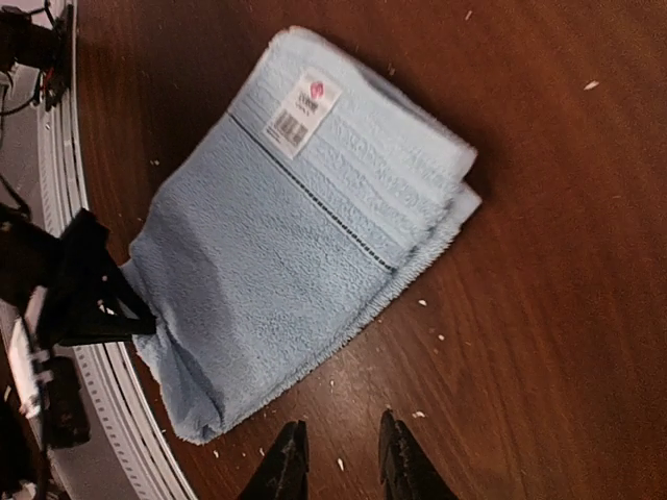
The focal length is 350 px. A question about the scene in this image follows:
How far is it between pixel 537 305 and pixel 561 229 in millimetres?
41

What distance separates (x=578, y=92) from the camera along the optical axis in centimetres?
14.5

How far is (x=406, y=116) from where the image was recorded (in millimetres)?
168

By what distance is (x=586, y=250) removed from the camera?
149mm

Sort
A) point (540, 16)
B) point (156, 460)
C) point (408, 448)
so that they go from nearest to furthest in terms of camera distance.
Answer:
point (408, 448)
point (540, 16)
point (156, 460)

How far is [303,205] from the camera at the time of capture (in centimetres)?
19.8

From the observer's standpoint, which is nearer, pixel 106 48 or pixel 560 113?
pixel 560 113

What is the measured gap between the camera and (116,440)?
0.313m

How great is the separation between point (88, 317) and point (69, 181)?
9.67 inches

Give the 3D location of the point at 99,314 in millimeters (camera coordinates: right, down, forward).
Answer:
(-159, 44, 195)

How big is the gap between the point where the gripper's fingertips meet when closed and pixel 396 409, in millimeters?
111

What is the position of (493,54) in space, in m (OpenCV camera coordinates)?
(0.085, -0.106, 0.161)

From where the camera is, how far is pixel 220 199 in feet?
0.722

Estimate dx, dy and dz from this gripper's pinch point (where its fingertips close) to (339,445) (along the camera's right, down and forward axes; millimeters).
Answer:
(-1, 74, 114)

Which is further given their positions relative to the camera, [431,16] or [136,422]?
[136,422]

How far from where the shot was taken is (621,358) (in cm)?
14.0

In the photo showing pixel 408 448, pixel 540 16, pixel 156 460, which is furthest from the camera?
pixel 156 460

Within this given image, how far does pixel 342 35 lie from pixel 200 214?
0.149 metres

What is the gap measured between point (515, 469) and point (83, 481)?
0.625 metres

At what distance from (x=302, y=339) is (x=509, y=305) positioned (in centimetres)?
11.6

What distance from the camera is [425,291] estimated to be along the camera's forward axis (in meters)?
0.182

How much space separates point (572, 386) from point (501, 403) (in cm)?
4.1

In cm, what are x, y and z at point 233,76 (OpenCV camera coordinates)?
(-7.5, -12.3, 22.7)

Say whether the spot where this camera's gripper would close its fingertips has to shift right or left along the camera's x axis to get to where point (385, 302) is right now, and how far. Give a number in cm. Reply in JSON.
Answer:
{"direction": "right", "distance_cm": 2.3}

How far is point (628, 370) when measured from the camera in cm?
13.8

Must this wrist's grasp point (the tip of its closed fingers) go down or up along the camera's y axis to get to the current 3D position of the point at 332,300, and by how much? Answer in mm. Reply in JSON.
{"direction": "up", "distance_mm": 26}

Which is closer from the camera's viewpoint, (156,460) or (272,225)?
(272,225)
